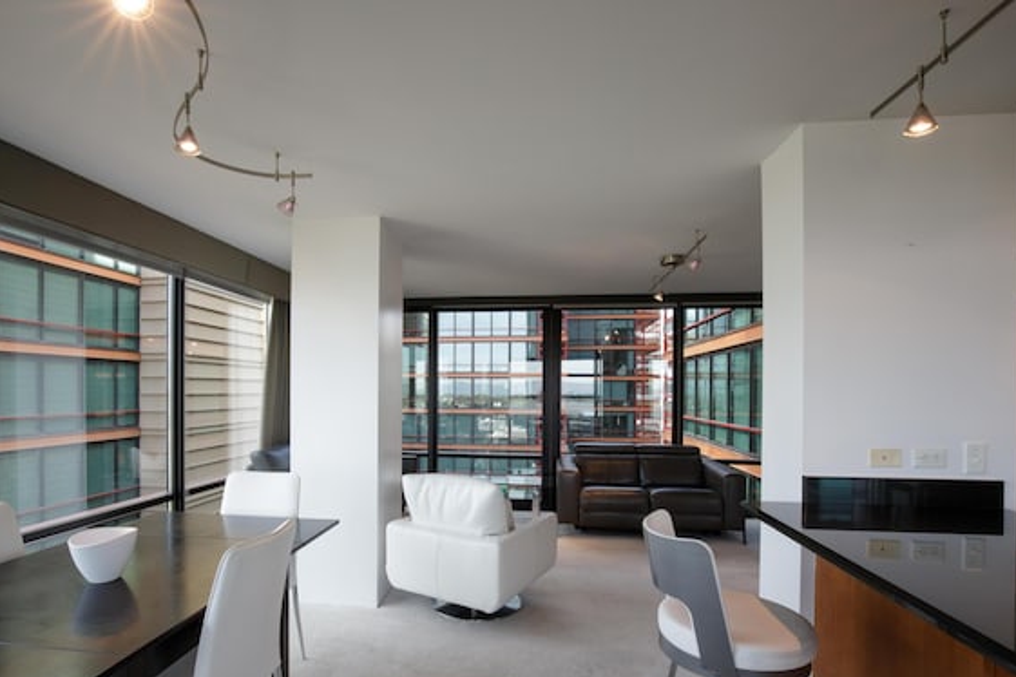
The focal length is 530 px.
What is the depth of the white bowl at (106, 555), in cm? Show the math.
Edge pixels: (66, 543), (136, 543)
Physical size: about 21.7 cm
Apparent size = 136 - 66 = 70 px
Depth = focal length * physical size / apparent size = 530 * 21.7 / 70 = 164.3 cm
